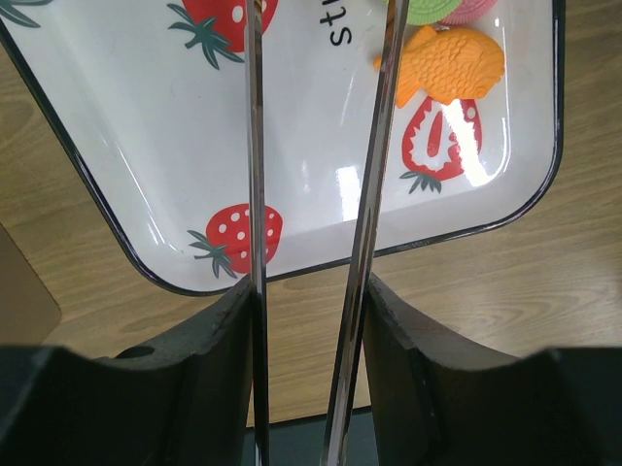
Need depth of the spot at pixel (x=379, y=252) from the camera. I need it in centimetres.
Its depth is about 23.7 cm.
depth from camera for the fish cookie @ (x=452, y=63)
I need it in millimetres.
Around 184 mm.
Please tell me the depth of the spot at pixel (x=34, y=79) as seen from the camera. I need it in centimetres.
About 19.4 cm from the camera.
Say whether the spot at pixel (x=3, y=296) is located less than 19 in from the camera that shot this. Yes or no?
Yes
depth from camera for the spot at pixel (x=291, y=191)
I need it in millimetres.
Looks like 234 mm.
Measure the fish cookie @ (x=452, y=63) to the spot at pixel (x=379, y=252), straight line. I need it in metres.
I'd say 0.112 m.
